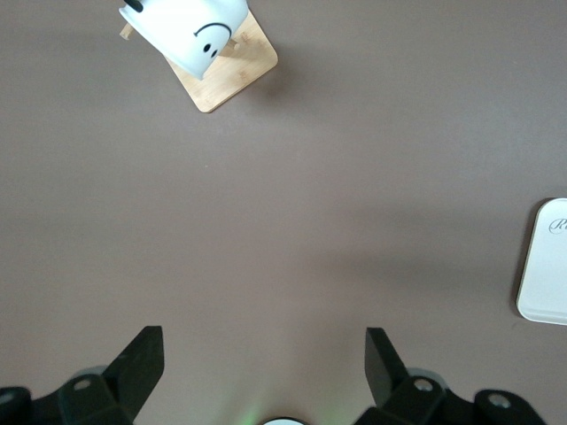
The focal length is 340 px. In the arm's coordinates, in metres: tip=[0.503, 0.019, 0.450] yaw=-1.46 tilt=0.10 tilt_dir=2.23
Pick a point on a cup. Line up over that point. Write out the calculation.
Cup: at (190, 31)
Spot straight below the gripper: (302, 215)
Offset right in the image: about -0.092 m
Offset up in the image: about 0.212 m
Image right, in the arm's axes = (cos(yaw), sin(yaw)) = (cos(-1.46), sin(-1.46)) = (0.111, -0.994)
Image up, in the arm's axes = (-sin(yaw), cos(yaw)) = (0.994, 0.111)
Move = offset right * image right + offset up * image up = -0.092 * (0.111, -0.994) + 0.212 * (0.994, 0.111) = (0.201, 0.115) m
New position = tip + move = (0.503, 0.019) + (0.201, 0.115) = (0.704, 0.134) m
Length of the move = sqrt(0.201^2 + 0.115^2) = 0.232 m
Already lined up (within 0.02 m)? 0.232 >= 0.02, so no
